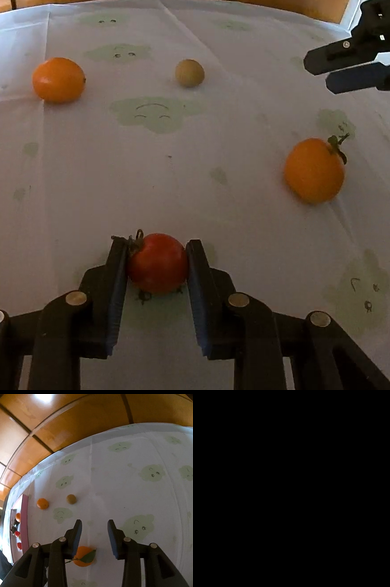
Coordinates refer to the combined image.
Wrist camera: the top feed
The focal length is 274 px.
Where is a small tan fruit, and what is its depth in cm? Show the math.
Pixel: (189, 73)
Opposite edges: (175, 73), (205, 73)
Size in the image = 205 − 175 = 30 px
Physical size ≈ 2.4 cm
Distance from the camera = focal length × physical size / size in the image = 274 × 2.4 / 30 = 21.9 cm
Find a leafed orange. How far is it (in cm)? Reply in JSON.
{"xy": [314, 170], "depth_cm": 14.0}
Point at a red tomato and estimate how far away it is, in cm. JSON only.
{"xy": [157, 269], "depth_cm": 10.1}
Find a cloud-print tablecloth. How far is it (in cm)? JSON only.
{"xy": [166, 150], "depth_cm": 17.2}
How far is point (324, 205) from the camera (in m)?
0.157
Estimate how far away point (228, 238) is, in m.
0.137
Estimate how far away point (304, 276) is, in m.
0.126
